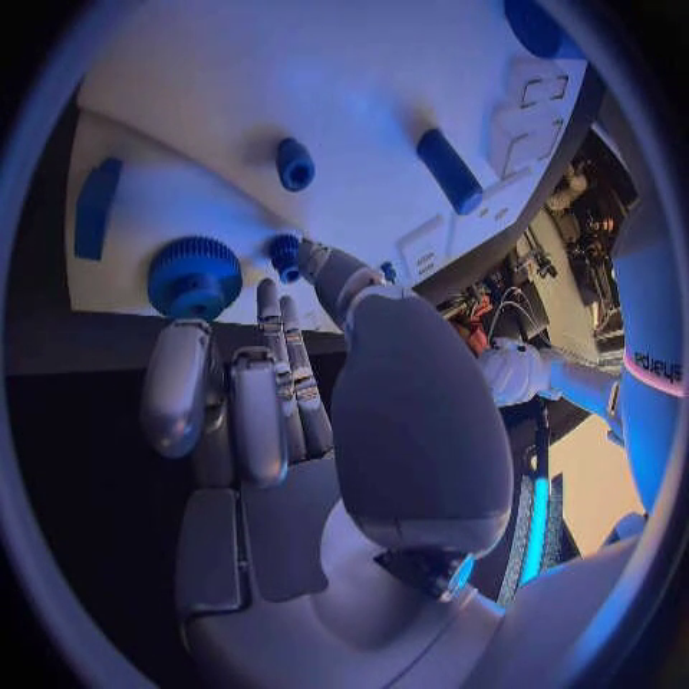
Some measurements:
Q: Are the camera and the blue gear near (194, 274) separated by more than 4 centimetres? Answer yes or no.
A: Yes
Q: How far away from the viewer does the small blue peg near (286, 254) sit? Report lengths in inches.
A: ~4.4 inches
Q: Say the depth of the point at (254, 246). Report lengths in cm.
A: ~10.6 centimetres
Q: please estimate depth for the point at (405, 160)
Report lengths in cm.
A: ~8.4 centimetres
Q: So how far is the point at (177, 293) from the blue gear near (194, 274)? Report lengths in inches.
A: ~0.5 inches
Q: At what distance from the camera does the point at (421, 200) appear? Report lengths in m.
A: ~0.127 metres
